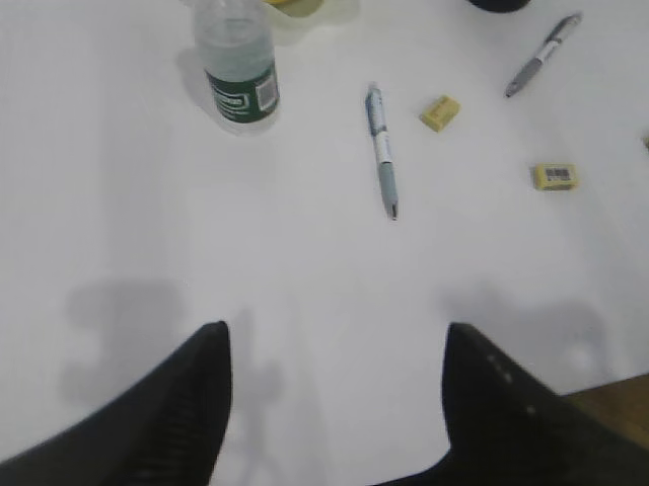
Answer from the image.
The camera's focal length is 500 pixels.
[INFO] point-to-point distance the spot at pixel [365, 30]–the spot at pixel [242, 37] (cm): 19.1
[INFO] deeper object, the spot at pixel [548, 355] vs the spot at pixel [365, 30]: spot at pixel [365, 30]
[INFO] measured distance the spot at pixel [548, 355] to the spot at pixel [483, 210] (cm): 12.7
[INFO] range to the spot at pixel [389, 101] (cm): 47.7
[INFO] closer to camera (the spot at pixel [242, 37] vs the spot at pixel [483, 210]): spot at pixel [242, 37]
[INFO] camera range to the spot at pixel [246, 68] (cm): 38.3
